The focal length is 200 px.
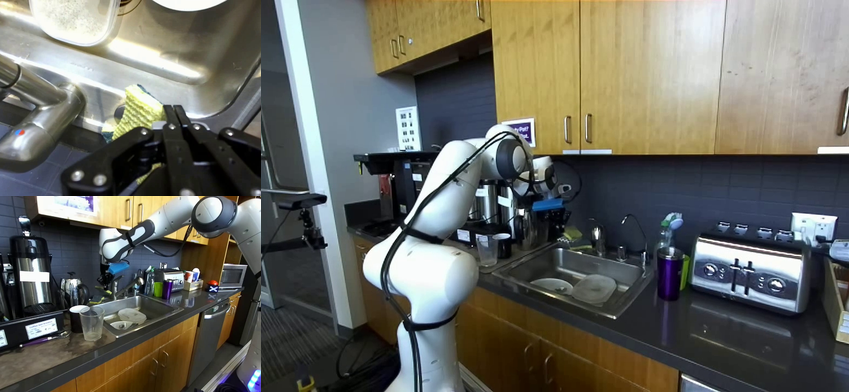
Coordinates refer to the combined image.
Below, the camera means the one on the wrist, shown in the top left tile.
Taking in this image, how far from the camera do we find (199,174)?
3.43 inches

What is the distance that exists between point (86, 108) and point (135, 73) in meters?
0.109

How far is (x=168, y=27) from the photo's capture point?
14.57 inches

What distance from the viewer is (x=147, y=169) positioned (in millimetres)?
122

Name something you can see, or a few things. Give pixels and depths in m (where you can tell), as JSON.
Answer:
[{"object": "brushed-steel faucet", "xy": [42, 130], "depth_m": 0.242}, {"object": "stainless-steel sink", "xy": [186, 48], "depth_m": 0.377}, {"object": "translucent plastic tub", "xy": [75, 22], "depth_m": 0.349}, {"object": "white dish", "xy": [189, 3]}]

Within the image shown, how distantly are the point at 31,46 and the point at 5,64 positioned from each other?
0.170 meters

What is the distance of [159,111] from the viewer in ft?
0.539

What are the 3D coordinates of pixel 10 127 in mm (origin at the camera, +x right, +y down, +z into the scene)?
(-234, 58, 399)

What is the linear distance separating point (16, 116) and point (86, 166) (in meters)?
0.358

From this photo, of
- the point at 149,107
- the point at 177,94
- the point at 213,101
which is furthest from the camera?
the point at 177,94

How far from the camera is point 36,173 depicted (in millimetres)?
343

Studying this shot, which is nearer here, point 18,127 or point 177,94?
point 18,127

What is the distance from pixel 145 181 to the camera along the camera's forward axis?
0.085 meters

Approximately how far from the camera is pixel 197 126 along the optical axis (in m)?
0.126

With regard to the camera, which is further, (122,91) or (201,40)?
(201,40)

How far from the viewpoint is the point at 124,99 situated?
317 mm

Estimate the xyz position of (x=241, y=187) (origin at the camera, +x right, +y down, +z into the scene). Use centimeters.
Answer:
(4.0, 3.2, 7.0)
